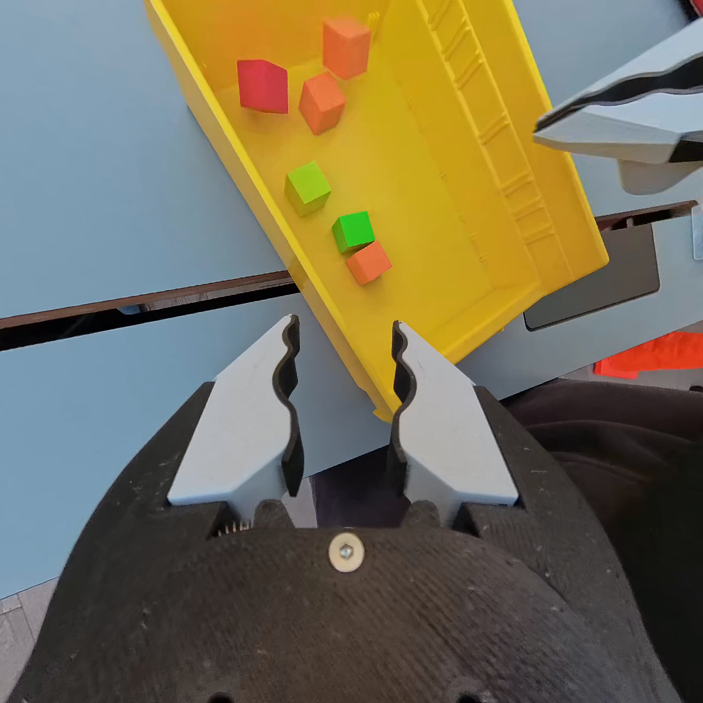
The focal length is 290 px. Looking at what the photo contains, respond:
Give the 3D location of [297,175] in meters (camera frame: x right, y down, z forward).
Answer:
(-0.041, -0.134, 0.224)

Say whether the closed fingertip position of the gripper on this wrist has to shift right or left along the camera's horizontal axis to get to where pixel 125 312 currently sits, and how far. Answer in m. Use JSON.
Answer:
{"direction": "left", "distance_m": 0.174}

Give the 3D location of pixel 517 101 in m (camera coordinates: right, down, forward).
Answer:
(0.123, -0.185, 0.218)

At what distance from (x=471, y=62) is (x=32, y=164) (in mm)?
320

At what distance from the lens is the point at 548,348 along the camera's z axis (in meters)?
0.350

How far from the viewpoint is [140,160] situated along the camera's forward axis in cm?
21.5

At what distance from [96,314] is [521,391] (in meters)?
0.412

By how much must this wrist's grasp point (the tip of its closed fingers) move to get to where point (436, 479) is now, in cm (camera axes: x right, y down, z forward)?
(1.9, 4.3, -8.7)

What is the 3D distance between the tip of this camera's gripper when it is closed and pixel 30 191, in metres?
0.237

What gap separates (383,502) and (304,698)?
10.29 inches

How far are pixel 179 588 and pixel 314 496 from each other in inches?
13.52

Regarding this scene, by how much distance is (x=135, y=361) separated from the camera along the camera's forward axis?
0.217 meters

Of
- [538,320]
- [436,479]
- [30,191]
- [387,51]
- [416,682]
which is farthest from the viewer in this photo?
[538,320]

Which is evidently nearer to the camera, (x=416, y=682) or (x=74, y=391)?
(x=416, y=682)

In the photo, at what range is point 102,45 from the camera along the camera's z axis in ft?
0.679

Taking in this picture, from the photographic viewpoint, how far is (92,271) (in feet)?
0.681

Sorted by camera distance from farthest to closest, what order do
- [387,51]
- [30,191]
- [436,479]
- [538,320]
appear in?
1. [538,320]
2. [387,51]
3. [30,191]
4. [436,479]

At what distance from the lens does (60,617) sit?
0.046m

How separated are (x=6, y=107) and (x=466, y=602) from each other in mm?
345

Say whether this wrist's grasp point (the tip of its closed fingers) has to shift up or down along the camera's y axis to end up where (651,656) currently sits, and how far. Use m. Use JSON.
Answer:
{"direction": "down", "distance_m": 0.059}

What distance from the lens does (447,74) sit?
24.2 cm

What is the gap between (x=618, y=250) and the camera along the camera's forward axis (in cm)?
38.7

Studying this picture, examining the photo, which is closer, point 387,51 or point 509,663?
point 509,663

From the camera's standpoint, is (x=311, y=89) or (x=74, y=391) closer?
(x=74, y=391)

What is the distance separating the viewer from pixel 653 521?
16.6cm

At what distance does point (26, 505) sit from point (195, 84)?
0.278 metres

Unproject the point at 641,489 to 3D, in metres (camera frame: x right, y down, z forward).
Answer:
(0.183, 0.087, 0.186)
